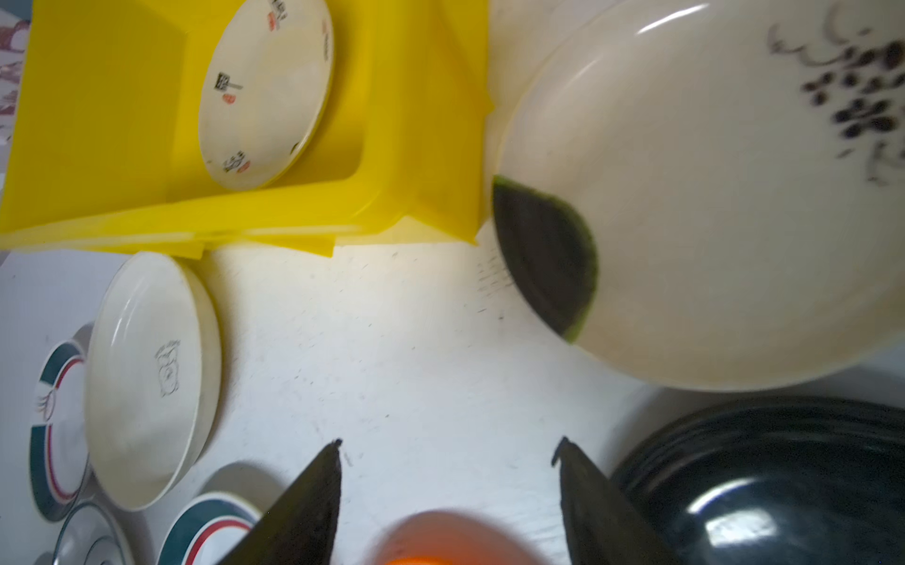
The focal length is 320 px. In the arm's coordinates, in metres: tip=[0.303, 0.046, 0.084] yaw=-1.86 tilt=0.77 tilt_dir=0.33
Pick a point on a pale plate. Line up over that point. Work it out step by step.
Pale plate: at (710, 220)
Going straight down, the gripper lands at: (518, 405)
Error right in the image: about 0.082 m
Error up in the image: about 0.075 m
Image right, in the arm's axes = (cos(yaw), sin(yaw)) = (cos(-1.86), sin(-1.86)) = (-0.285, -0.958)
Image up, in the arm's axes = (-sin(yaw), cos(yaw)) = (0.958, -0.285)
Move = error right * image right + error up * image up = 0.082 * (-0.285, -0.958) + 0.075 * (0.958, -0.285) = (0.048, -0.100) m
Goal = tip + move = (0.303, 0.046) + (0.048, -0.100) = (0.351, -0.054) m
Distance to move = sqrt(0.048^2 + (-0.100)^2) = 0.111 m
Lined up before the move (within 0.02 m)? 0.111 >= 0.02, so no
